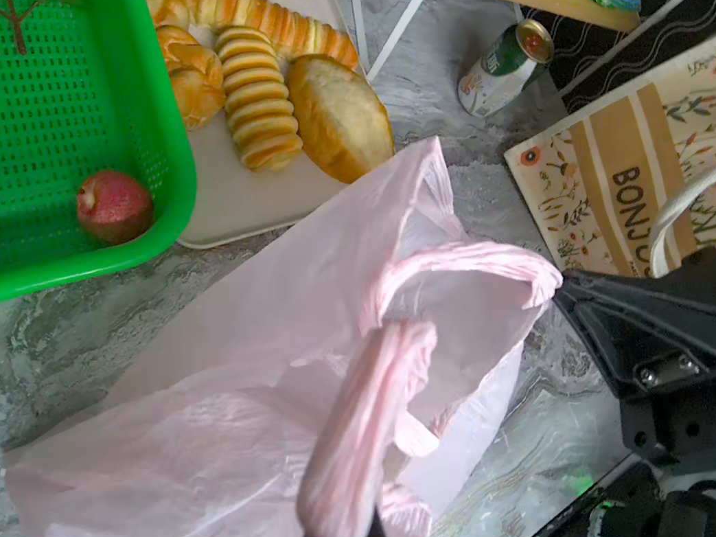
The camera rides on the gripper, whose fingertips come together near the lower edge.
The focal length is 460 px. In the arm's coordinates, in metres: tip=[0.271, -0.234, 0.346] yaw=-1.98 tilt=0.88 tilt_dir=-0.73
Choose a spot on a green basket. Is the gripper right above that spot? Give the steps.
Green basket: pixel (75, 109)
Spot straight below the gripper: (199, 456)
Error right in the picture ≈ -0.137 m
Error up in the picture ≈ 0.274 m
Picture right, in the arm's axes = (cos(yaw), sin(yaw)) = (cos(-1.98), sin(-1.98)) = (-0.398, -0.917)
Picture up, in the arm's axes = (-sin(yaw), cos(yaw)) = (0.917, -0.398)
Move = error right * picture right + error up * picture up = -0.137 * (-0.398, -0.917) + 0.274 * (0.917, -0.398) = (0.306, 0.017) m
Goal = tip + move = (0.271, -0.234) + (0.306, 0.017) = (0.577, -0.217) m
Distance to move = sqrt(0.306^2 + 0.017^2) = 0.306 m
Lined up (within 0.02 m)? 0.306 >= 0.02, so no
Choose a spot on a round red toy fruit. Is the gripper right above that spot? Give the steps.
Round red toy fruit: pixel (116, 209)
Spot straight below the gripper: (199, 456)
Error right in the picture ≈ -0.085 m
Error up in the picture ≈ 0.170 m
Picture right, in the arm's axes = (cos(yaw), sin(yaw)) = (cos(-1.98), sin(-1.98)) = (-0.398, -0.917)
Picture up, in the arm's axes = (-sin(yaw), cos(yaw)) = (0.917, -0.398)
Move = error right * picture right + error up * picture up = -0.085 * (-0.398, -0.917) + 0.170 * (0.917, -0.398) = (0.190, 0.010) m
Goal = tip + move = (0.271, -0.234) + (0.190, 0.010) = (0.461, -0.224) m
Distance to move = sqrt(0.190^2 + 0.010^2) = 0.190 m
Lined up (within 0.02 m)? 0.190 >= 0.02, so no
